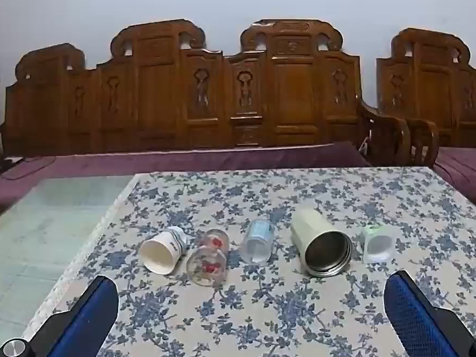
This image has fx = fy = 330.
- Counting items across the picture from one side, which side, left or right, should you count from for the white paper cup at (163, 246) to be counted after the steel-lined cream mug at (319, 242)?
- right
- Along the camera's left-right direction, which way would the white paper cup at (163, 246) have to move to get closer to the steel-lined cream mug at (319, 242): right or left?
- right
